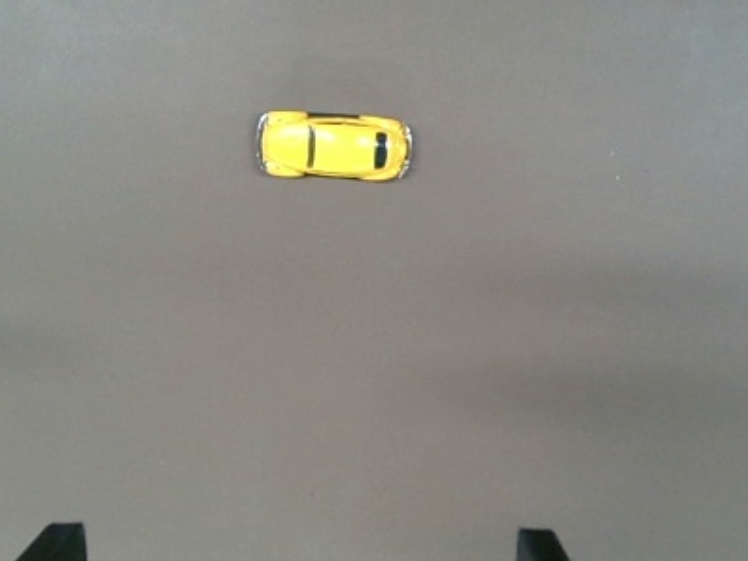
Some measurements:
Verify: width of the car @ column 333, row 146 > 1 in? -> Yes
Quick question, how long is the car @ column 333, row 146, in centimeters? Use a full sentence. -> The physical length of the car @ column 333, row 146 comes to roughly 11.0 cm.
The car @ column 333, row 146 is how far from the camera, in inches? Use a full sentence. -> The camera is separated from the car @ column 333, row 146 by 20.0 in.
